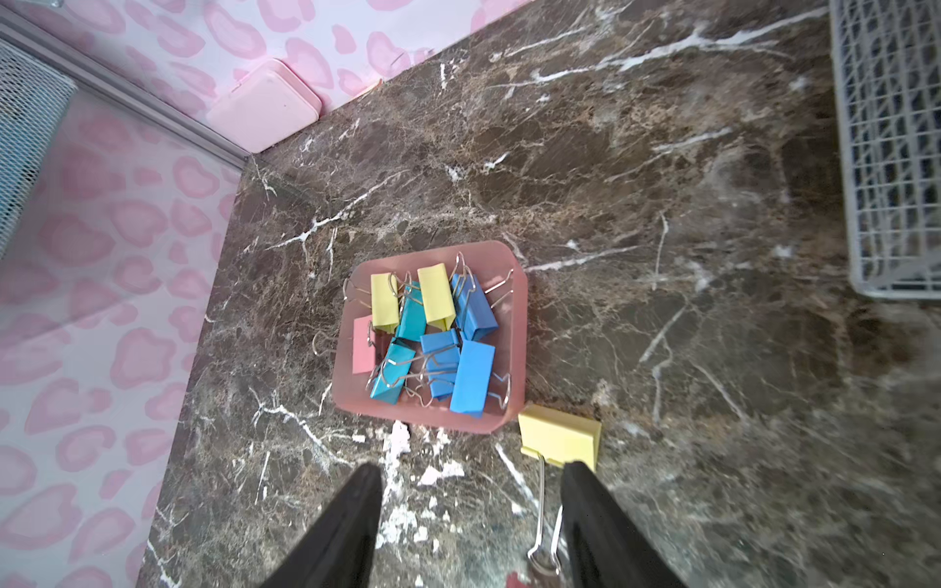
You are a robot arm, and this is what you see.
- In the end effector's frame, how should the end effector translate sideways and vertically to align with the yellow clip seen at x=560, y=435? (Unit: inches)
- right by 2.4 in, down by 3.3 in
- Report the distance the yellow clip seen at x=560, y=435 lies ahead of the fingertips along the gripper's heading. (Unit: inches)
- roughly 3.6 in
